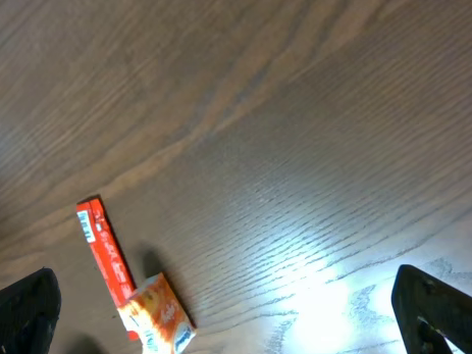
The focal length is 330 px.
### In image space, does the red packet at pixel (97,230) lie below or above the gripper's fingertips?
above

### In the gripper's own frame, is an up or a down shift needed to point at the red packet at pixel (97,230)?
down

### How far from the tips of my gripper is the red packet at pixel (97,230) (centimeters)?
27 cm

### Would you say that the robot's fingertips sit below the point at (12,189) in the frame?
yes

